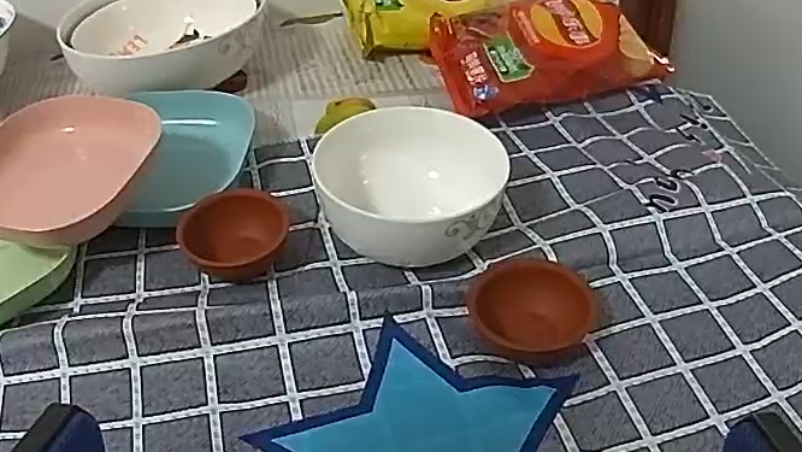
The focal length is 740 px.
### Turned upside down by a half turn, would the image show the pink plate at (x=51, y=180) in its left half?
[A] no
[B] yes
[A] no

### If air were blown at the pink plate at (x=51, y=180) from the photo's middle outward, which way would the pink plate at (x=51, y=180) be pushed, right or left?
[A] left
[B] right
[A] left

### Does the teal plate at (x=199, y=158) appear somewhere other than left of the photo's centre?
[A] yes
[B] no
[B] no

